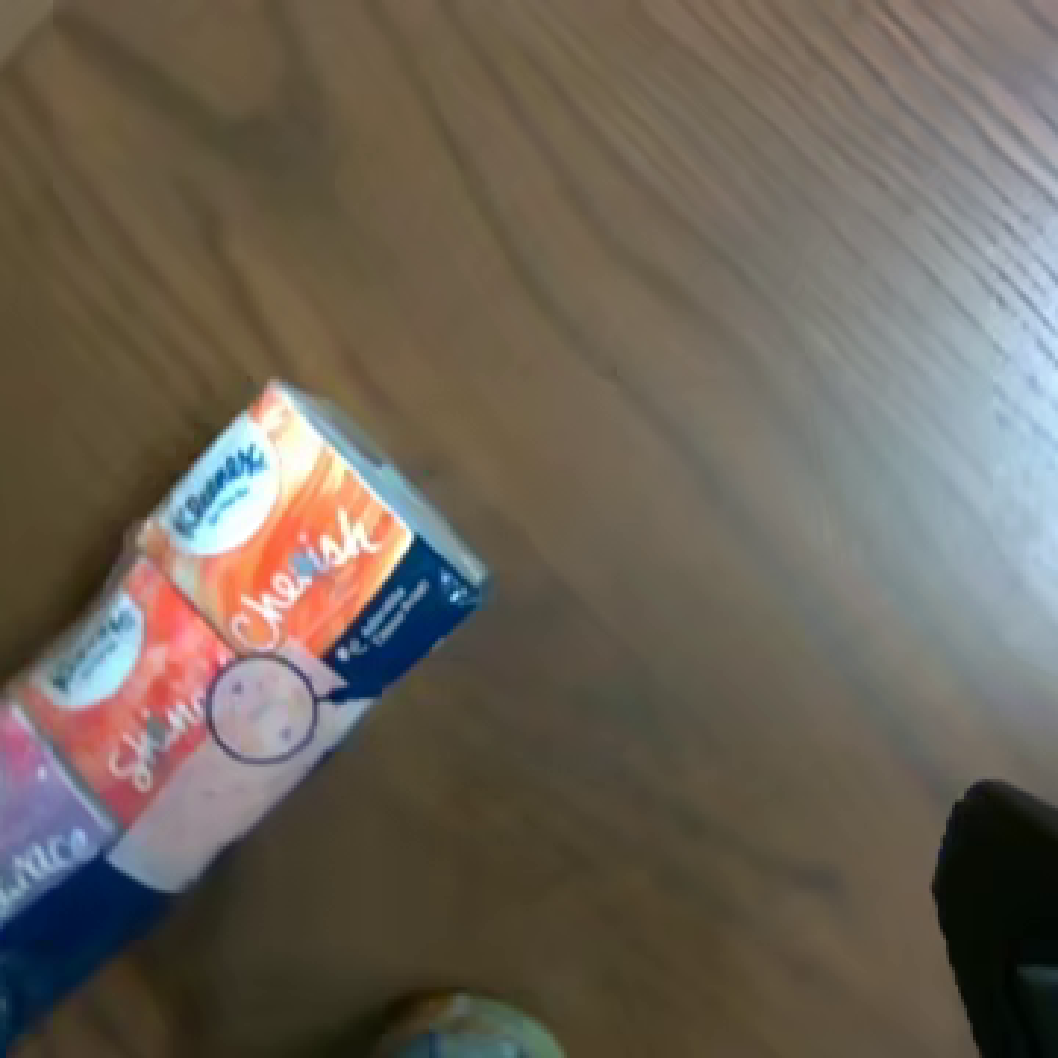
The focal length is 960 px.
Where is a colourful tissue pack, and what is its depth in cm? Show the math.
Position in the image: (301, 577)
Opposite edges: (24, 672), (211, 859)
Apparent span = √((211 − 24)² + (859 − 672)²) = 264 px
Physical span ≈ 6.8 cm
Distance from the camera = focal length × physical span ÷ apparent span = 960 × 6.8 ÷ 264 = 24.7 cm
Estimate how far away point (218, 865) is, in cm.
29.4
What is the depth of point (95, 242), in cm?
29.4
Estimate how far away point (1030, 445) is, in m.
0.26
